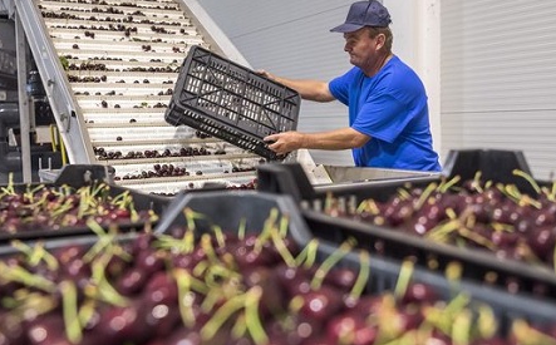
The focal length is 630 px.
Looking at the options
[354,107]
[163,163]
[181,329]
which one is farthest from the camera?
[163,163]

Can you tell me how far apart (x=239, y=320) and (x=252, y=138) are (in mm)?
2923

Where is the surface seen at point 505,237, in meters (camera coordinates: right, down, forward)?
(0.45, 0.13, 1.24)

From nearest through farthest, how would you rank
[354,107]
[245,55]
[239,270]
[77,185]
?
1. [239,270]
2. [77,185]
3. [354,107]
4. [245,55]

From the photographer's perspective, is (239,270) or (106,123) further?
(106,123)

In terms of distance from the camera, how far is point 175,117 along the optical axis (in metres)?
3.75

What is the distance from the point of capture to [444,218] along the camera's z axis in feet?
4.76

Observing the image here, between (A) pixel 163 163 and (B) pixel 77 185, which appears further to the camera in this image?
(A) pixel 163 163

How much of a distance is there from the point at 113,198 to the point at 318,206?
2.98 ft

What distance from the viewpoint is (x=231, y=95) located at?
153 inches

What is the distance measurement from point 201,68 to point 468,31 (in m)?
2.02

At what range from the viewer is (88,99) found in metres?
4.93

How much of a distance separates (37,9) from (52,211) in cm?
406

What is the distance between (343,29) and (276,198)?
222cm

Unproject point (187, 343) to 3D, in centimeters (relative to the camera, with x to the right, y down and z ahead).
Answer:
(-11, 21, 78)

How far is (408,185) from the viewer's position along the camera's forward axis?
196 cm

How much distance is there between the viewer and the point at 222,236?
137 cm

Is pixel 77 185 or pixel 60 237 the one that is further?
pixel 77 185

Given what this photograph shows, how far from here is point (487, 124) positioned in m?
4.47

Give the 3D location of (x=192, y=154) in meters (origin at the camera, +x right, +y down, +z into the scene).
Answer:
(-0.63, -0.13, 4.72)

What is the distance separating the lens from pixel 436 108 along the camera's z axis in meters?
4.85

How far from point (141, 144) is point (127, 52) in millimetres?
1575

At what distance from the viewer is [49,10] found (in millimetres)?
5960
